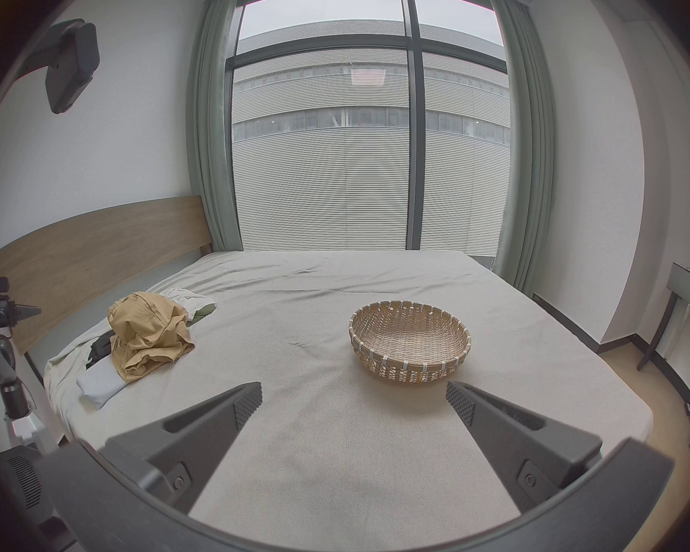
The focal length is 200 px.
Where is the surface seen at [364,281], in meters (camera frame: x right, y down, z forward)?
(0.083, 0.024, 0.863)

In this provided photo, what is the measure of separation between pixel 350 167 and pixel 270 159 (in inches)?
24.10

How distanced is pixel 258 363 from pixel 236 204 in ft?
4.817

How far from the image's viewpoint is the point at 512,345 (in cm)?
41.5

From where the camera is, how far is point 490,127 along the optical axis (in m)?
1.042

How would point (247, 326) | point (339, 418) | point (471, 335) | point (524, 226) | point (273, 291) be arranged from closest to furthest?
1. point (339, 418)
2. point (471, 335)
3. point (247, 326)
4. point (273, 291)
5. point (524, 226)

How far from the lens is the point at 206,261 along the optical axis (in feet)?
4.016

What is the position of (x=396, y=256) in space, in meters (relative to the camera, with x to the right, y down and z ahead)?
(0.324, -0.126, 1.226)

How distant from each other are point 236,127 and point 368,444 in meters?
1.996

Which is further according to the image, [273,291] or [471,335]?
[273,291]

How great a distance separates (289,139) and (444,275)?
55.35 inches

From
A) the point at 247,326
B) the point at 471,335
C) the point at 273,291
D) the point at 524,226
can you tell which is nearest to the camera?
the point at 471,335

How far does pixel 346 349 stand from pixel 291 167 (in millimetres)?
1393

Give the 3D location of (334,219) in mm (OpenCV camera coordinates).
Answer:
(-80, -422, 1484)

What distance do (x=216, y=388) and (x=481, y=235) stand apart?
172.7 cm

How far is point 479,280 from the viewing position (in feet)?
2.777

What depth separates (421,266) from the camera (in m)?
1.034

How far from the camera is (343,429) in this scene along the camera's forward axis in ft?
0.923

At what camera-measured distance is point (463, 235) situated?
1342 millimetres

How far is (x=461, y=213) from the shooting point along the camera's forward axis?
129.0 centimetres

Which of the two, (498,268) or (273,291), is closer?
(273,291)

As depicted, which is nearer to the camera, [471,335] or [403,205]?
[471,335]

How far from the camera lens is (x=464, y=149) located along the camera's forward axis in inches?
44.64
